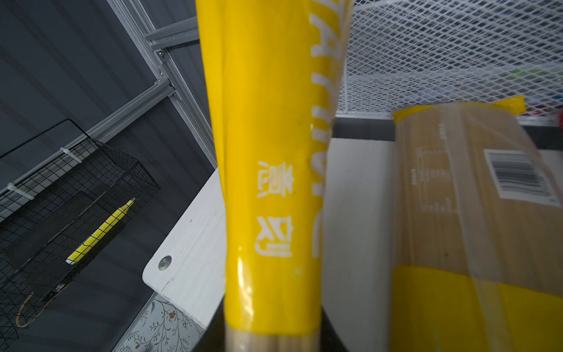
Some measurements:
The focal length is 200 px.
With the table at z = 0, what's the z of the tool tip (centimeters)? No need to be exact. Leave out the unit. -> 5
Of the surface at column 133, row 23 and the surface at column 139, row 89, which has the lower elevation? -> surface at column 139, row 89
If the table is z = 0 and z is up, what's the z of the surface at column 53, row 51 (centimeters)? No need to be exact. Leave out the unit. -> 15
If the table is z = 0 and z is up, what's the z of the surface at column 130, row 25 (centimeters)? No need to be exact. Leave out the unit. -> 14
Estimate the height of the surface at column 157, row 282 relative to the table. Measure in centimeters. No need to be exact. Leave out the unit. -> 0
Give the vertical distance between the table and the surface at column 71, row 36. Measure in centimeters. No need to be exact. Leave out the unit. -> 16
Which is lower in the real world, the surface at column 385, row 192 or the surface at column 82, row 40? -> surface at column 385, row 192
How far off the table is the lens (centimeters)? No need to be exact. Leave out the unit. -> 15
